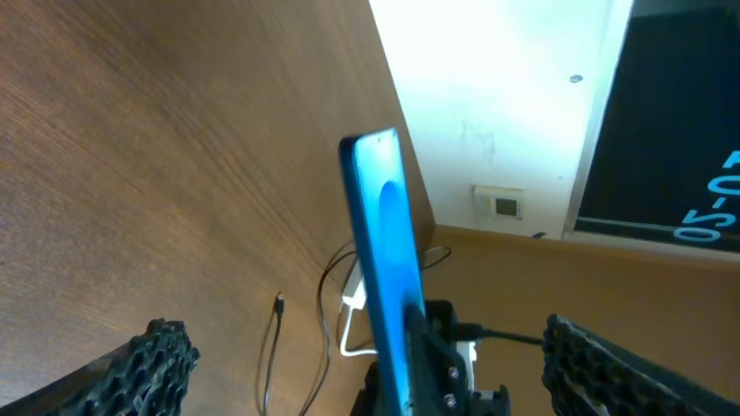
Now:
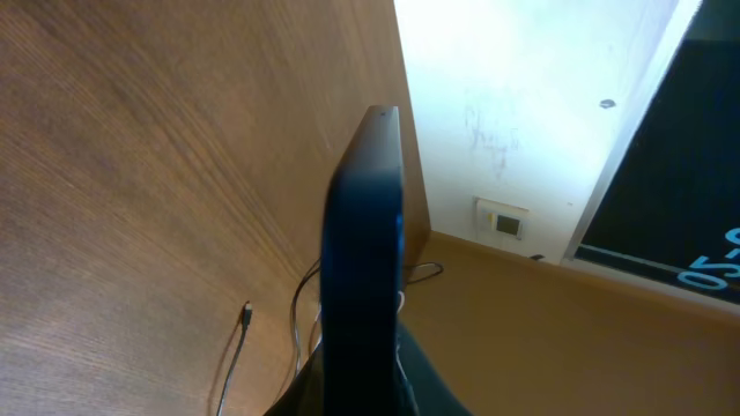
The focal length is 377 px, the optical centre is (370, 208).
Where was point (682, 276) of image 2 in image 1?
[678, 233]
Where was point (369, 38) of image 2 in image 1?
[356, 50]
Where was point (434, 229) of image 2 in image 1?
[438, 222]
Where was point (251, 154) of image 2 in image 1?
[269, 158]
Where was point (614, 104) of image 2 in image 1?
[582, 78]
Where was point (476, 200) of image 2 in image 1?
[474, 188]
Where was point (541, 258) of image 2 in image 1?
[543, 235]
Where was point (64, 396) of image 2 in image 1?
hidden
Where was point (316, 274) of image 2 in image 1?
[337, 264]
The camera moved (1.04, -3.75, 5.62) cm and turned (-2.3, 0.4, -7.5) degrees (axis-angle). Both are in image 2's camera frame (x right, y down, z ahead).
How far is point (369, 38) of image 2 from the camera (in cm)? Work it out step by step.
Match in image 1: (356, 50)
Lens distortion: small
With the camera's turn undone = (356, 50) rotated by (2.3, -0.4, 7.5) degrees = (375, 31)
Shift in y = 31 - 38 = -7 px, too small to triangulate
Depth ≈ 54.8 cm
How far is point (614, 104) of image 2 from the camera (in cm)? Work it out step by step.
Match in image 1: (582, 78)
Lens distortion: small
With the camera's turn undone = (582, 78) rotated by (2.3, -0.4, 7.5) degrees = (598, 91)
Shift in x = 598 - 614 = -16 px
Pixels from centre = 598 - 370 = 228 px
Depth = (focal length · move right - pixels from centre · move ahead) / shift = (377 · 1.04 - 228 · 5.62) / (-16) = (392.08 - 1281.36) / (-16) = -889.28 / (-16) = 55.6 cm
